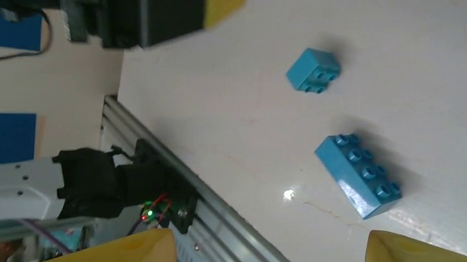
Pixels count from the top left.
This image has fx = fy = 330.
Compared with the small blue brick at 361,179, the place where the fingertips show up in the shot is lower.
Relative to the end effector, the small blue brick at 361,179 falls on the right.
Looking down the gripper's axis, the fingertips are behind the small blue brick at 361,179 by 0.120 m.
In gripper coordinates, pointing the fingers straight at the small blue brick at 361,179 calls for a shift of 0.064 m right and 0.063 m down.
